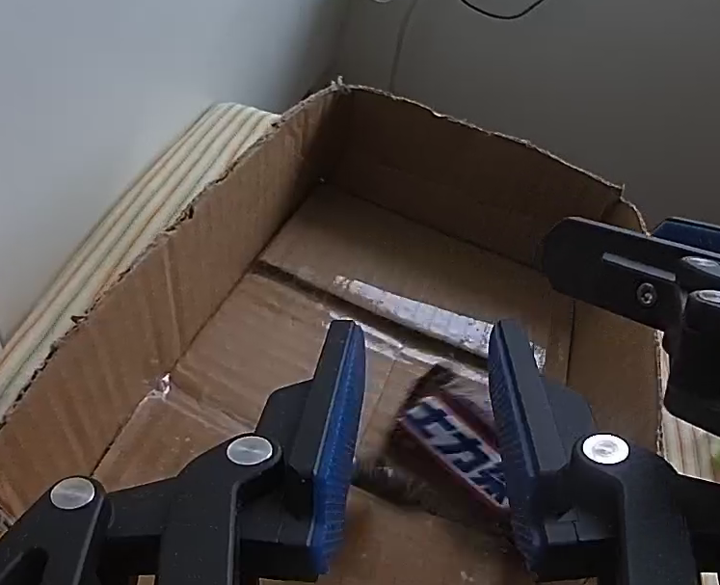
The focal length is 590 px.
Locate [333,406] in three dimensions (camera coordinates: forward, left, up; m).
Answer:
(0.097, 0.004, -0.019)

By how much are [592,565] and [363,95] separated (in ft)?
0.863

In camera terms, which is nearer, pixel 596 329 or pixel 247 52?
pixel 596 329

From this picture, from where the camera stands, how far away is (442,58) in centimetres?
68.9

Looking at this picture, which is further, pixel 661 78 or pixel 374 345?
pixel 661 78

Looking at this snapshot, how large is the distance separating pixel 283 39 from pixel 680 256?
0.460 metres

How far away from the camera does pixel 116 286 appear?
0.169 meters

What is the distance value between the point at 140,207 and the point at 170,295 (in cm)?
11.4

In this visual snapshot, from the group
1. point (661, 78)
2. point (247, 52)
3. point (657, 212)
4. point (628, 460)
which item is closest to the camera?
point (628, 460)

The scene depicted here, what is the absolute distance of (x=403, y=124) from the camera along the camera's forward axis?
0.295m

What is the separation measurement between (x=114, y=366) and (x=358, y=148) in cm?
18.3

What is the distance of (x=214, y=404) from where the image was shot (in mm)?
218

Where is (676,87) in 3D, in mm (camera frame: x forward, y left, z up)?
(638, -398, 249)

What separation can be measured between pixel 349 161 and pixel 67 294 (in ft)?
0.533

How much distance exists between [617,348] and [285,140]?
0.172m

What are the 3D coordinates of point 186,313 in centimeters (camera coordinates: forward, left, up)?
(22.2, 6.6, -1.0)

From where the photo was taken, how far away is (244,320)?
0.820ft

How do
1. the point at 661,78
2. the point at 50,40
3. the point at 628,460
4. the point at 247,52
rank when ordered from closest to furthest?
the point at 628,460
the point at 50,40
the point at 247,52
the point at 661,78

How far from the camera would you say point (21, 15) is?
166 millimetres

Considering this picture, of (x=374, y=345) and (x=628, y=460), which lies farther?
(x=374, y=345)

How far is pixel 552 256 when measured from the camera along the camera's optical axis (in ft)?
0.456

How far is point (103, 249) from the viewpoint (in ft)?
0.891

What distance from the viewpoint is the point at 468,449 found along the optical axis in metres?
0.205
